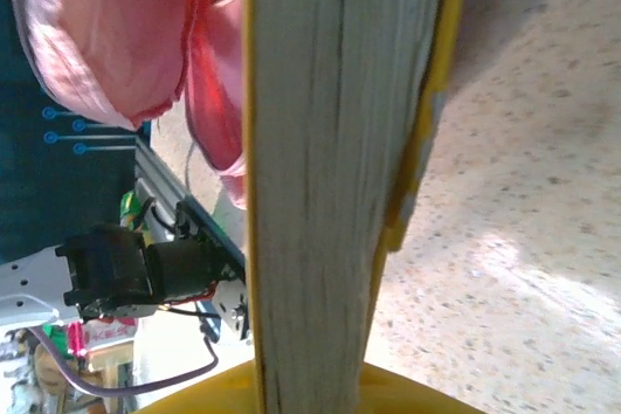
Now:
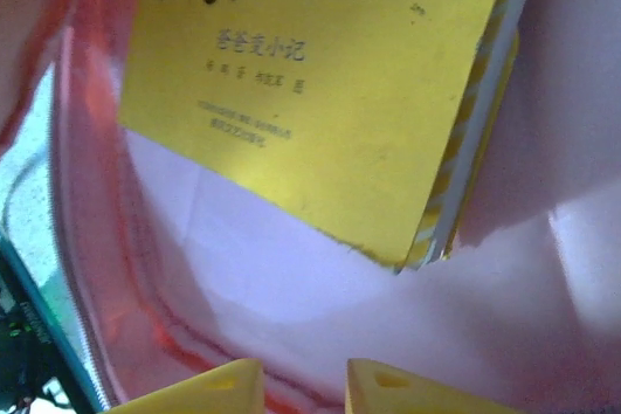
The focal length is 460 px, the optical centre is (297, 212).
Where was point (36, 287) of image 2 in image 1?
[209, 215]
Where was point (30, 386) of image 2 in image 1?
[214, 274]
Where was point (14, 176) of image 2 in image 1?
[187, 151]
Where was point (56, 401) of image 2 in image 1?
[229, 277]
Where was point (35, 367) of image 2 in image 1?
[215, 263]
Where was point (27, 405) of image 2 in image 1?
[214, 286]
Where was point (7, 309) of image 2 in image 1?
[194, 233]
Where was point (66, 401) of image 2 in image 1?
[234, 275]
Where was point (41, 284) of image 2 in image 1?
[211, 212]
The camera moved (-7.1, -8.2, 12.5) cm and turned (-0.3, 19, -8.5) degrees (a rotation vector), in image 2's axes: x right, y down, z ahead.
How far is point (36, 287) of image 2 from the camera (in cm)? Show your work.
Match in image 1: (209, 215)
Lens distortion: small
Without the rotation = (209, 215) rotated by (0.3, -19, 8.5) degrees = (35, 186)
Disparity in y = 186 - 287 = -101 px
Pixels from centre = 186 - 212 = -26 px
Depth = (focal length * move down - pixels from centre * move ahead) / disparity = (460 * (-8.2) - (-26) * 12.5) / (-101) = (-3772 - (-325)) / (-101) = -3447 / (-101) = 34.1 cm
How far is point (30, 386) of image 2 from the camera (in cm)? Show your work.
Match in image 1: (214, 274)
Lens distortion: small
Without the rotation = (214, 274) rotated by (0.3, -19, 8.5) degrees = (31, 252)
Disparity in y = 252 - 386 = -134 px
Pixels from centre = 252 - 212 = 40 px
Depth = (focal length * move down - pixels from centre * move ahead) / disparity = (460 * (-8.2) - 40 * 12.5) / (-134) = (-3772 - 500) / (-134) = -4272 / (-134) = 31.9 cm
